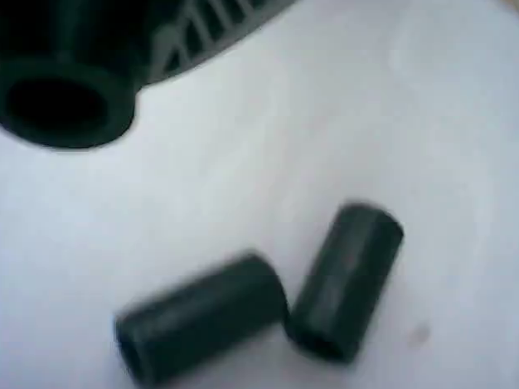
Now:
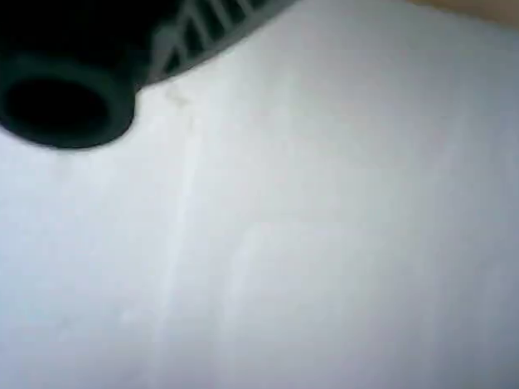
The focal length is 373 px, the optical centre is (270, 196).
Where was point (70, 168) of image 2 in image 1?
[157, 226]
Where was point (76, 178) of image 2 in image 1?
[159, 235]
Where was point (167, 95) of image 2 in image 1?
[271, 202]
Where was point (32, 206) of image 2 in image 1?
[108, 242]
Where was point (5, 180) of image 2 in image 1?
[91, 213]
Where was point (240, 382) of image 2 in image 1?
out of view
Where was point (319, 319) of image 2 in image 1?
out of view
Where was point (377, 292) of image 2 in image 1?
out of view
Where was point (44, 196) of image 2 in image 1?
[122, 238]
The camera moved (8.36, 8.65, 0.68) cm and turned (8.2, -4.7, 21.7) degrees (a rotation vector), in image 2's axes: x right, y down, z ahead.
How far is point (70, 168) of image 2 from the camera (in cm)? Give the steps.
Match in image 1: (157, 226)
Lens distortion: small
Corrected for the turn = (157, 226) rotated by (-8.2, 4.7, -21.7) degrees = (215, 313)
Shift in x = 215 − 70 = 145 px
Pixels from centre = 215 − 270 = -55 px
Depth = (focal length × move right − pixels from centre × move ahead) / shift = (373 × 8.36 − (-55) × 0.68) / 145 = (3118.28 − (-37.4)) / 145 = 3155.68 / 145 = 21.8 cm
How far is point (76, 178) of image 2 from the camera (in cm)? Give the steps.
Match in image 1: (159, 235)
Lens distortion: small
Corrected for the turn = (159, 235) rotated by (-8.2, 4.7, -21.7) degrees = (220, 321)
Shift in x = 220 − 76 = 144 px
Pixels from centre = 220 − 270 = -50 px
Depth = (focal length × move right − pixels from centre × move ahead) / shift = (373 × 8.36 − (-50) × 0.68) / 144 = (3118.28 − (-34)) / 144 = 3152.28 / 144 = 21.9 cm
